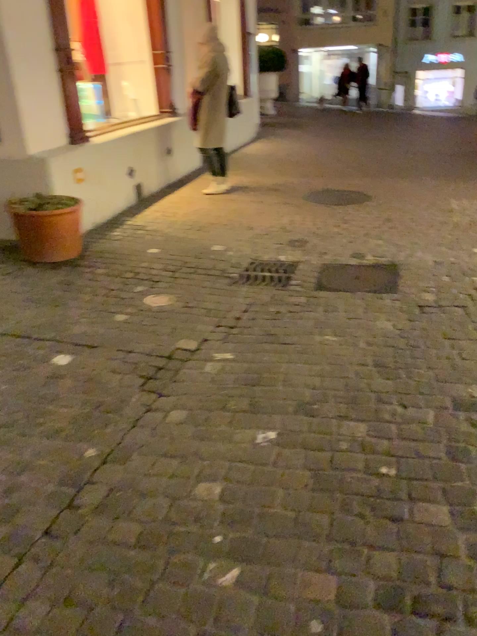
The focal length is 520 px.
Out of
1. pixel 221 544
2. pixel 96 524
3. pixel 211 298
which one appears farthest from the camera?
pixel 211 298

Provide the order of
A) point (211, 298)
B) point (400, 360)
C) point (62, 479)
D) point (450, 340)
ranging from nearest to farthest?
1. point (62, 479)
2. point (400, 360)
3. point (450, 340)
4. point (211, 298)

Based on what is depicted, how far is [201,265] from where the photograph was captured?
3.79 m

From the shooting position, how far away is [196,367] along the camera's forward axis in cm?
251

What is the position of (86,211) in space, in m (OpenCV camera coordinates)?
(-1.26, -0.84, 4.38)

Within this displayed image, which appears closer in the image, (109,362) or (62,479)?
(62,479)

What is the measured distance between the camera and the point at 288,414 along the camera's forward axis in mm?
2117

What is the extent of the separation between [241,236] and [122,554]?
10.4 ft

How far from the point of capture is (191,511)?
1665 millimetres

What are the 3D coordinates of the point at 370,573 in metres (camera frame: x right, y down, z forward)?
(0.36, 0.70, 1.40)

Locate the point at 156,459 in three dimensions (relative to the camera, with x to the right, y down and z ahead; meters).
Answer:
(-0.30, 0.54, 1.91)

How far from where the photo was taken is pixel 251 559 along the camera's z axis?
4.84ft

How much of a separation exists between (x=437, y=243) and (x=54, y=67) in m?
3.32

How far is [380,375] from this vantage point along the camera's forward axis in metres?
2.33

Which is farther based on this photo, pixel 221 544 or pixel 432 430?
pixel 432 430

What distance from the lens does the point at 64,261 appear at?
3887 mm

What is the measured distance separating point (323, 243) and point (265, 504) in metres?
2.85

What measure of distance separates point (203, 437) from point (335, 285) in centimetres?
169

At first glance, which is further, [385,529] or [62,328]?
[62,328]

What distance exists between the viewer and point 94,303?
3209 mm

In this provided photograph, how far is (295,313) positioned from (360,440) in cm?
119

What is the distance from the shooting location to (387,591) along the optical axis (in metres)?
1.35

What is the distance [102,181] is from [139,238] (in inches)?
26.8
